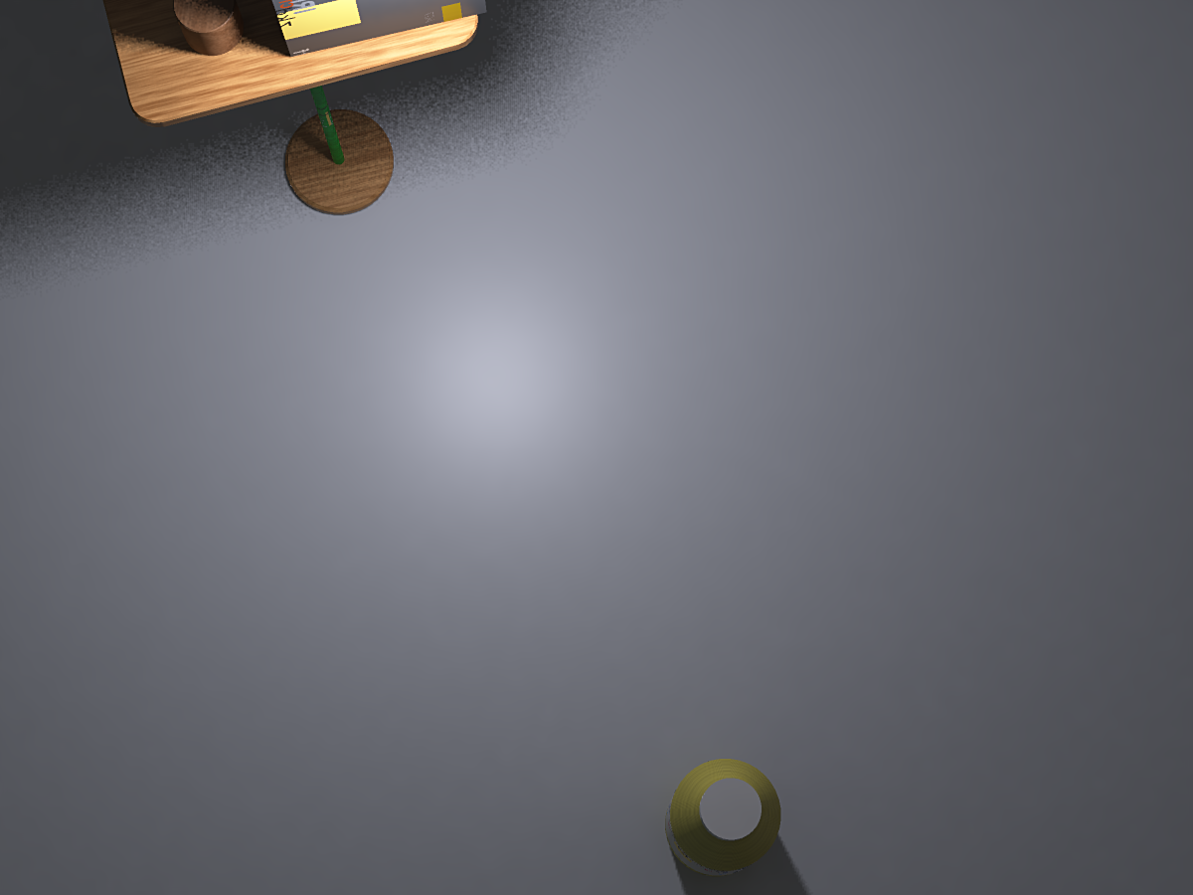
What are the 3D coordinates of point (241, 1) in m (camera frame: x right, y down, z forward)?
(-0.171, -0.215, 1.132)

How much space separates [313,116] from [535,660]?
0.343m

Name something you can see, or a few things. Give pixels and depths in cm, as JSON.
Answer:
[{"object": "bottle", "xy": [723, 817], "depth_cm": 114.9}]

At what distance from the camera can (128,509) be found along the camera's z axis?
132.6 cm

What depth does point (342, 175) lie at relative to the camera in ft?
4.463

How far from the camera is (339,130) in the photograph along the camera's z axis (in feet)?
4.482

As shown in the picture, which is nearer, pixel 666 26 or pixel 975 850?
pixel 975 850

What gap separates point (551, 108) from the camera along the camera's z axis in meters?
1.378

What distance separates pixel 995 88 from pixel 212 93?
494 millimetres

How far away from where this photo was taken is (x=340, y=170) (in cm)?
136.1

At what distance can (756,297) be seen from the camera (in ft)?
4.440

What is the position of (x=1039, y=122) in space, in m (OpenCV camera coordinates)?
(0.260, -0.190, 1.376)

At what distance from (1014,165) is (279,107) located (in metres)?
0.431

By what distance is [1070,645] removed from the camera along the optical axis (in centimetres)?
131.1

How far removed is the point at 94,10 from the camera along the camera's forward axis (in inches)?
54.72

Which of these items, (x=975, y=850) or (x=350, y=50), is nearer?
(x=350, y=50)

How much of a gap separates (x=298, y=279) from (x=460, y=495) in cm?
15.8

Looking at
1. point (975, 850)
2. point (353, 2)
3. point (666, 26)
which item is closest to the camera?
point (353, 2)
